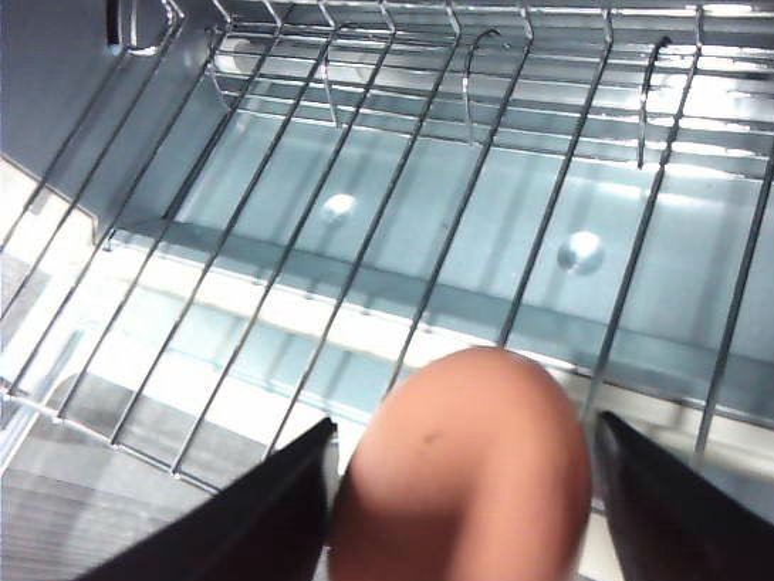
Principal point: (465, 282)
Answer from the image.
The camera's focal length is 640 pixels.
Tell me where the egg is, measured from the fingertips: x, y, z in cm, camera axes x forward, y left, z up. (-2.9, 0.2, -0.5)
